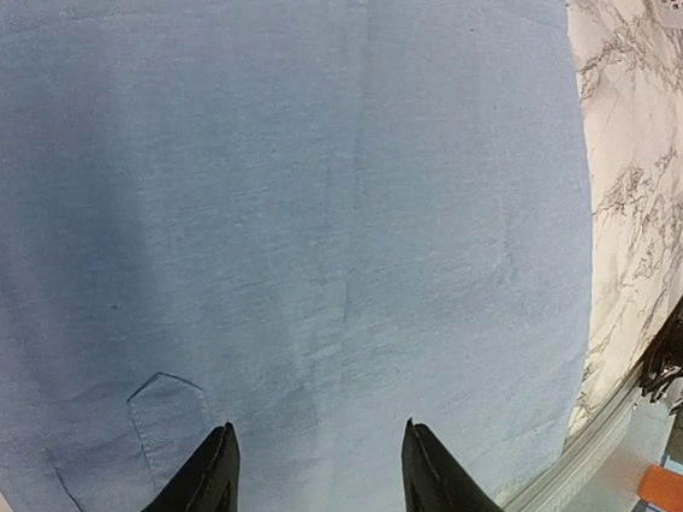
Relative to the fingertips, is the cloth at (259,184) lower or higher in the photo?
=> higher
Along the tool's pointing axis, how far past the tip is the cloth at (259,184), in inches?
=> 3.0 inches
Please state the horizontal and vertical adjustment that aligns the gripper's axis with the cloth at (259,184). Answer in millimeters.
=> 22 millimeters left, then 44 millimeters up
